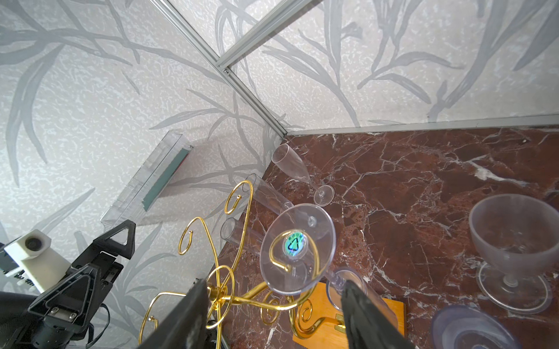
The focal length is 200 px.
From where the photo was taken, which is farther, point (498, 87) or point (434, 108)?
point (434, 108)

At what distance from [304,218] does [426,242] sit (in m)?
0.348

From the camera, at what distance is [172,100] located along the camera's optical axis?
0.706m

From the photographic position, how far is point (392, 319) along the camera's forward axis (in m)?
0.268

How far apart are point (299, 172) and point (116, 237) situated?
399 millimetres

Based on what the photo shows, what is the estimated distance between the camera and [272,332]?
1.607 ft

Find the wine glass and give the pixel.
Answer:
(297, 249)

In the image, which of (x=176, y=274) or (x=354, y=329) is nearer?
(x=354, y=329)

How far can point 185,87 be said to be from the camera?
28.47 inches

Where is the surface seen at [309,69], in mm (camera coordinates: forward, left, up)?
(575, -110, 293)

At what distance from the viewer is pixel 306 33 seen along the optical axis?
48.7 cm

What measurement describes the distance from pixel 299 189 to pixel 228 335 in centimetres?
46.4

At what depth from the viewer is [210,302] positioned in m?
0.222

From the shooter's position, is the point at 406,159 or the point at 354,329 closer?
the point at 354,329

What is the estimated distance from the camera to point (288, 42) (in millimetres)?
536

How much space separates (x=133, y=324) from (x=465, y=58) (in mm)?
1186

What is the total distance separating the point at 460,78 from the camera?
0.394 m

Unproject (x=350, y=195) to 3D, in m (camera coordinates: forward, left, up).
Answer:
(0.536, -0.213, -0.051)
